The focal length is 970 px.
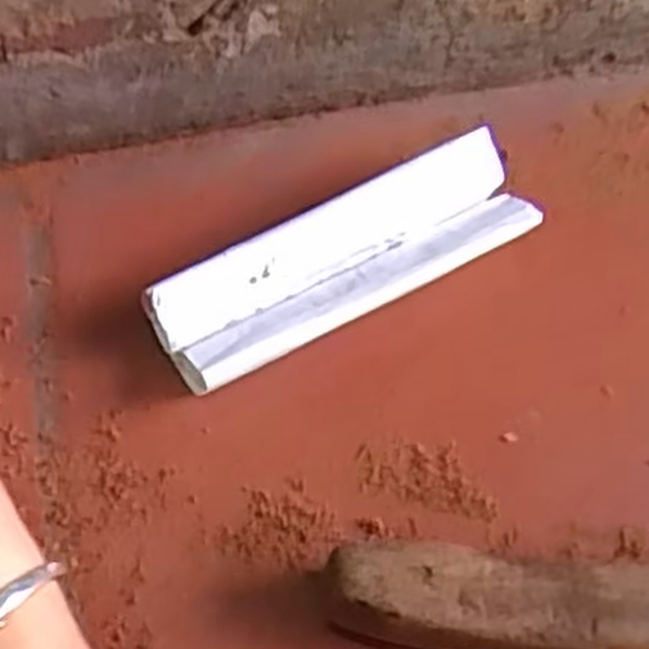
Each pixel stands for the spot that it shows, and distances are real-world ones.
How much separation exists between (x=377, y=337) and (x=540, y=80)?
223 mm

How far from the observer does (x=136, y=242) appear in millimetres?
564

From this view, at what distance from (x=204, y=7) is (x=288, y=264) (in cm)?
14.3

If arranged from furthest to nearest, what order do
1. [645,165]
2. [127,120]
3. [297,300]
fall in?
[645,165], [127,120], [297,300]

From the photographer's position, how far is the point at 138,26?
0.53 m

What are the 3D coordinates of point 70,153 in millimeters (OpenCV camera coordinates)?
(-152, -100, 578)

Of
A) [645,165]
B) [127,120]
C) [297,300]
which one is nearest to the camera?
[297,300]

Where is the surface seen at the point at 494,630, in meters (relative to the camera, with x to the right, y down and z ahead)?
(0.075, 0.137, 0.429)

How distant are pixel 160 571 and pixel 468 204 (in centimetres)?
26.9

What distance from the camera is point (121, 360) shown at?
20.61 inches

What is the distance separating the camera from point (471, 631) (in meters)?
0.43

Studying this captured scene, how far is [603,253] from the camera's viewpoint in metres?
0.60

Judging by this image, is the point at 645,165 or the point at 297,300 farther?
the point at 645,165

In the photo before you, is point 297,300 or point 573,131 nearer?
point 297,300

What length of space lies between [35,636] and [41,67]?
36.8 centimetres

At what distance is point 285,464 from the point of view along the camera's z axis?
1.654ft

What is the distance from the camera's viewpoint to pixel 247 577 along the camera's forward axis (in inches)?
18.43

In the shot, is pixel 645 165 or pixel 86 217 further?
pixel 645 165

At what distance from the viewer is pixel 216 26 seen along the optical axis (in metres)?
0.54

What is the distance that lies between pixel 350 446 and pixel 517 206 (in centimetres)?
16.7

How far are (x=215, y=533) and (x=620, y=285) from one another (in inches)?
10.89

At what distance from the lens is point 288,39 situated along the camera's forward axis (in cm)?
56.8

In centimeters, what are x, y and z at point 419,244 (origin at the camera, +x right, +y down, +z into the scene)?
(5.1, -4.2, 56.0)
